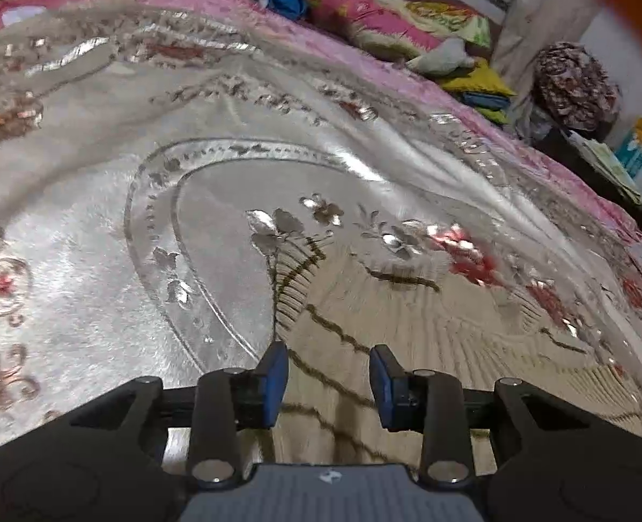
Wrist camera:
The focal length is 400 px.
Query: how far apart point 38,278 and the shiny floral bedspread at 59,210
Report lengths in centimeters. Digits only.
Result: 5.5
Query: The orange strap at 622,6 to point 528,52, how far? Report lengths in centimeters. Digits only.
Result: 76.1
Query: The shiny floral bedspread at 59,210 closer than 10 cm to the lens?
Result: no
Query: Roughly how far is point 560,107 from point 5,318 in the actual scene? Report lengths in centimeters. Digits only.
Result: 204.9
